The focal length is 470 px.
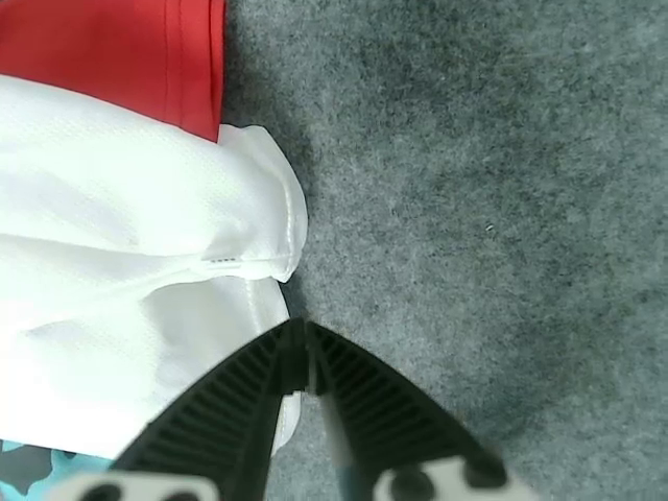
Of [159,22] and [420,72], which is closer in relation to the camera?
[159,22]

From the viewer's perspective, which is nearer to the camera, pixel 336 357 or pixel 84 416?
pixel 336 357

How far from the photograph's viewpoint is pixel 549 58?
20.6 cm

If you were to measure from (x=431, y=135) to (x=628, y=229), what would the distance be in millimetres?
103

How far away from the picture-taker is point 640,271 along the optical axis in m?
0.226

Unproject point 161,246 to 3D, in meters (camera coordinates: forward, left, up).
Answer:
(0.153, 0.056, 0.002)

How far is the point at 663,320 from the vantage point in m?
0.231

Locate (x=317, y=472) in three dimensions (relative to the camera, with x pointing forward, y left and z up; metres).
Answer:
(0.257, 0.008, -0.120)

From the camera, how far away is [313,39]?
20.8cm

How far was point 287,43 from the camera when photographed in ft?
0.684

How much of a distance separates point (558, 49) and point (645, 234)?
0.095 metres

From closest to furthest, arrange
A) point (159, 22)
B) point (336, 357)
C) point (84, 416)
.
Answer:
point (336, 357) < point (84, 416) < point (159, 22)

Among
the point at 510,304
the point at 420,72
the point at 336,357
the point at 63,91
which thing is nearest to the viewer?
the point at 336,357

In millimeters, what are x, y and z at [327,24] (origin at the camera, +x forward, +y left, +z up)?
(206, 2, 99)

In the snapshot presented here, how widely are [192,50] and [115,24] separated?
0.029 metres

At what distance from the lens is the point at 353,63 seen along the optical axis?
8.24 inches

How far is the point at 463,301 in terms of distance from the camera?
23.3cm

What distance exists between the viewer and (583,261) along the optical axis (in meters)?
0.226

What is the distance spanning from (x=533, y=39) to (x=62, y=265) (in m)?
0.203

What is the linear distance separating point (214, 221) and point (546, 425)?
0.664 ft

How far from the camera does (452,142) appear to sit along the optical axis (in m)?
0.216

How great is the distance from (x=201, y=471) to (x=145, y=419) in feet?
0.330

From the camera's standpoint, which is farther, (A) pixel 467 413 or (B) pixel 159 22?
(A) pixel 467 413
